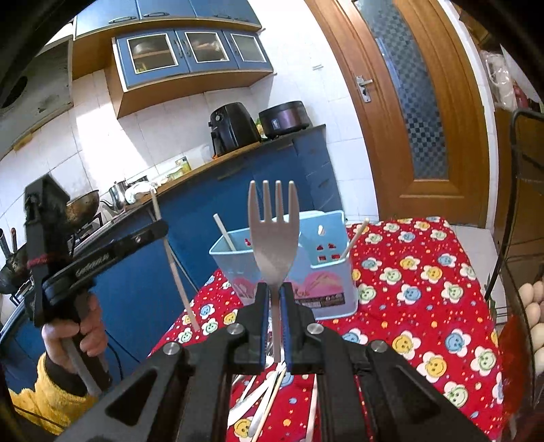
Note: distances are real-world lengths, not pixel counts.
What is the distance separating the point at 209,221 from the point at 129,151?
0.713m

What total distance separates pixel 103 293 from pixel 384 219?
5.538 ft

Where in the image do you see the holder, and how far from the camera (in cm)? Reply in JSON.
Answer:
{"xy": [323, 272], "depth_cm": 24.7}

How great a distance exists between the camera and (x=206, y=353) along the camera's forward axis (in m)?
0.063

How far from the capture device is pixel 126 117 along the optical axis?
2.760 feet

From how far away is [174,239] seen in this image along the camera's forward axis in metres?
0.681

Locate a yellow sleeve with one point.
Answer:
[55, 406]

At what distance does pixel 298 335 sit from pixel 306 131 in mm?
1308

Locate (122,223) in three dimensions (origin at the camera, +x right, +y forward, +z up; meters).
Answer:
(-0.477, 0.537, 0.040)

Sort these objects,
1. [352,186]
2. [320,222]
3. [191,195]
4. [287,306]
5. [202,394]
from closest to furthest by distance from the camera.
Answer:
[202,394], [287,306], [320,222], [191,195], [352,186]

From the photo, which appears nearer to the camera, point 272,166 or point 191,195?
point 191,195

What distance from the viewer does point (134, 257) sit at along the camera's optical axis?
0.577 metres

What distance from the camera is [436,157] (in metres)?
0.927

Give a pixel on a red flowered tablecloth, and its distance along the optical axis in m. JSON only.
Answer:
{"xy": [425, 272], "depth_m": 0.275}

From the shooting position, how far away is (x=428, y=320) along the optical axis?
0.207 m

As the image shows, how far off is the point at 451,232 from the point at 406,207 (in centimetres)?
108.6

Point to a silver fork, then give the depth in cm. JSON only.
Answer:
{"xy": [274, 231], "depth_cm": 11.7}

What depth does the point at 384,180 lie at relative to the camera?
1.248 metres

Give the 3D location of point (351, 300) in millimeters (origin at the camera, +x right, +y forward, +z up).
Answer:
(111, 270, -89)

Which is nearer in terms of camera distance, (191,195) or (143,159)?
(191,195)

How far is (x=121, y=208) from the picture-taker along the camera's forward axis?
0.834 metres
